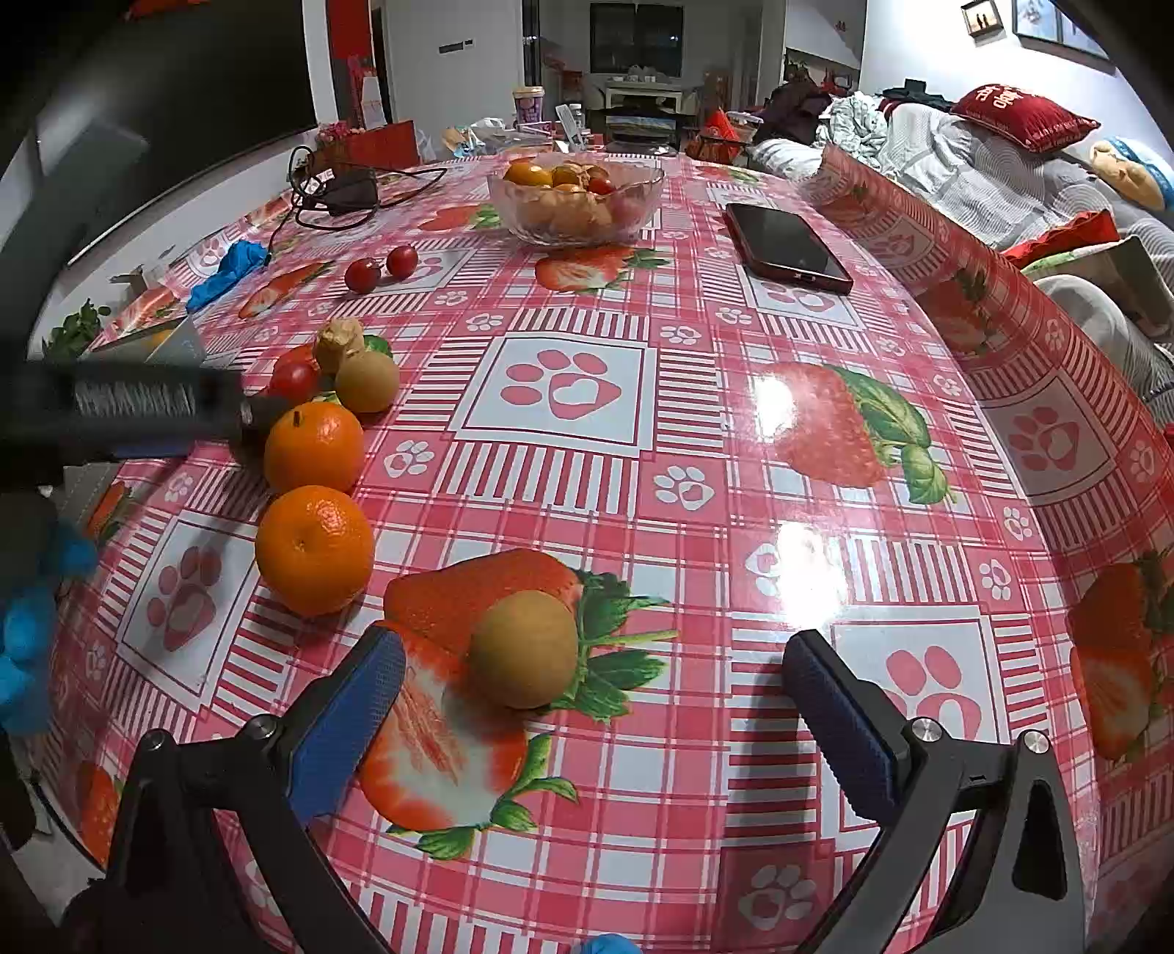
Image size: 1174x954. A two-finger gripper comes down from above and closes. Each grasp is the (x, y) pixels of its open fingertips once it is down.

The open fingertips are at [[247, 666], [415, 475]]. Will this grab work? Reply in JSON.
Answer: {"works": true}

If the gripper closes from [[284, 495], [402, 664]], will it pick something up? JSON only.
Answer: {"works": false, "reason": "blocked"}

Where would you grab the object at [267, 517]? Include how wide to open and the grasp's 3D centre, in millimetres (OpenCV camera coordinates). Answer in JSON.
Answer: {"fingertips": [[269, 637], [398, 505]], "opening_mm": 58, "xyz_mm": [-76, 20, 116]}

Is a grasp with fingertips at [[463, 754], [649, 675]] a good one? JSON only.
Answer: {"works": false, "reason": "slips"}

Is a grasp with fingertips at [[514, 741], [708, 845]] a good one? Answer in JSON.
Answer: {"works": false, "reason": "misses"}

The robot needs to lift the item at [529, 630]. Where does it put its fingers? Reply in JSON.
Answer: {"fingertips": [[441, 697], [619, 622]]}

